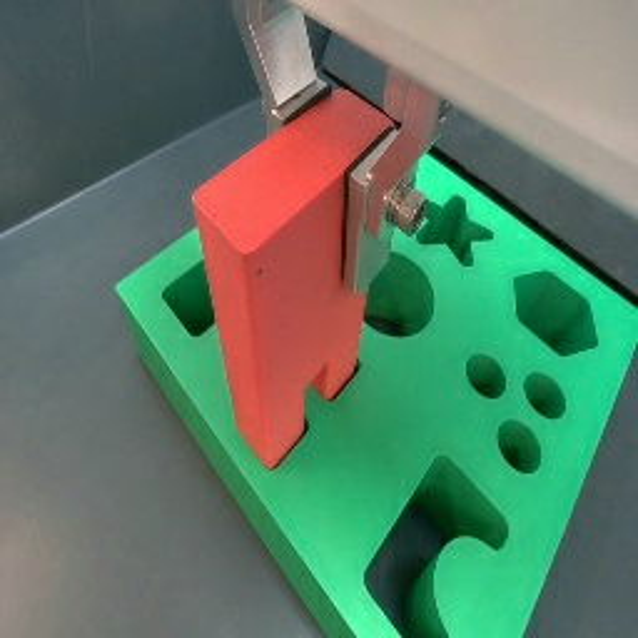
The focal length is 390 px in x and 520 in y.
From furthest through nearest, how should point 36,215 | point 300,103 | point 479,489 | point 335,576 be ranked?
point 36,215 → point 479,489 → point 335,576 → point 300,103

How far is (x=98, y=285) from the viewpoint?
0.282 meters

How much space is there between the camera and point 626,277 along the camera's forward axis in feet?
1.032

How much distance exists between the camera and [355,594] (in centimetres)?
15.4

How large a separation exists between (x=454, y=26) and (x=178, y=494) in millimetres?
209

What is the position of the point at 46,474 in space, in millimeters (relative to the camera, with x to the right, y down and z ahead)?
(-148, 65, 214)

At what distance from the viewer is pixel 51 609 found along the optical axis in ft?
0.605

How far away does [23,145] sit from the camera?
291 millimetres

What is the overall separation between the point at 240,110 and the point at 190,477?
0.980ft

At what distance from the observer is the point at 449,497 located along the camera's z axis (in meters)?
0.196

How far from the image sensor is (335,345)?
0.538ft

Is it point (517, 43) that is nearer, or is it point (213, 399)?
point (517, 43)

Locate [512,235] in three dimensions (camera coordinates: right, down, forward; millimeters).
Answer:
(137, -43, 265)

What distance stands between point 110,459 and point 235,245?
0.171 meters

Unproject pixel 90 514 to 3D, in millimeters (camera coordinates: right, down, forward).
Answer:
(-118, 79, 206)

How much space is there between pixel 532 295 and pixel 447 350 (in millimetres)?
92

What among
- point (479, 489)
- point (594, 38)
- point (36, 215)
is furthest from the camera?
point (36, 215)

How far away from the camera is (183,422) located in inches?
9.28

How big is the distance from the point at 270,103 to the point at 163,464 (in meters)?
0.168

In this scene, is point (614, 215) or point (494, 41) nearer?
point (494, 41)

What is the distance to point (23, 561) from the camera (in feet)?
0.633

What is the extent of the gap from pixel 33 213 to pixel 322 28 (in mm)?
326

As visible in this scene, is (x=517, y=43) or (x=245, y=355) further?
(x=245, y=355)
